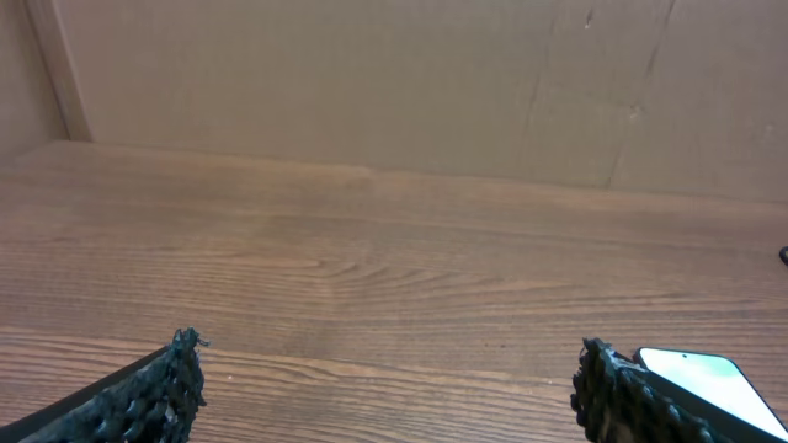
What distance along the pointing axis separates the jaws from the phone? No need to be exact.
about 15 cm
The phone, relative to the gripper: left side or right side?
right
